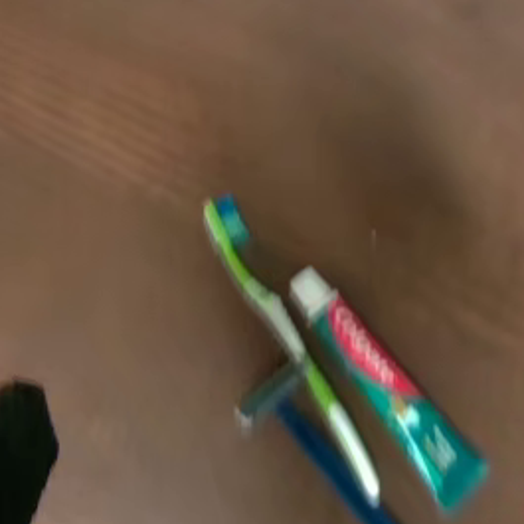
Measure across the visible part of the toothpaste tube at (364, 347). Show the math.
True size ≈ 14.8 cm
Endpoints: (306, 267), (469, 493)
Size in the image = √((469 − 306)² + (493 − 267)²) = 279 px
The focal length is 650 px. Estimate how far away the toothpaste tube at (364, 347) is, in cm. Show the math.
Distance from the camera = focal length × true size ÷ size in the image = 650 × 14.8 ÷ 279 = 34.5 cm
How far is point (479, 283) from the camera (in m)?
0.400
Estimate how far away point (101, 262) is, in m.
0.366
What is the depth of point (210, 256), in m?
0.378
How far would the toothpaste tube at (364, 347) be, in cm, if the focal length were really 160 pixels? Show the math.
Distance from the camera = focal length × true size ÷ size in the image = 160 × 14.8 ÷ 279 = 8.5 cm
